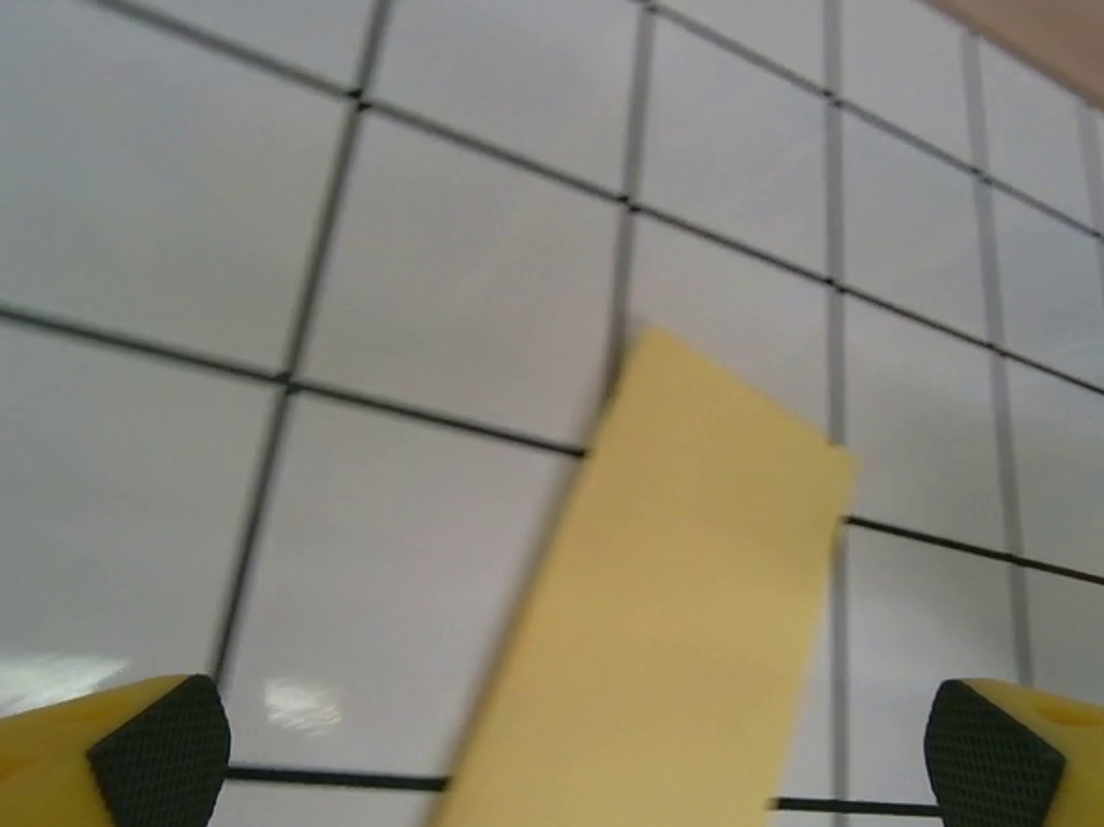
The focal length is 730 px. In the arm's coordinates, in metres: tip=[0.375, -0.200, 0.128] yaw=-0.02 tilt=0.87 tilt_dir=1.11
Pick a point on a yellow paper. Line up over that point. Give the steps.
Yellow paper: pixel (625, 754)
Spot straight below the gripper: (379, 693)
Offset right in the image ≈ 0.073 m
Offset up in the image ≈ -0.019 m
Image right, in the arm's axes = (cos(yaw), sin(yaw)) = (cos(-0.02), sin(-0.02)) = (1.000, -0.020)
Image up, in the arm's axes = (-sin(yaw), cos(yaw)) = (0.020, 1.000)
Move = offset right × image right + offset up × image up = 0.073 × (1.000, -0.020) + (-0.019) × (0.020, 1.000) = (0.073, -0.020) m
New position = tip + move = (0.375, -0.200) + (0.073, -0.020) = (0.448, -0.220) m
Length of the move = √(0.073² + (-0.020)²) = 0.076 m
Already lined up (within 0.02 m)? 0.076 ≥ 0.02, so no
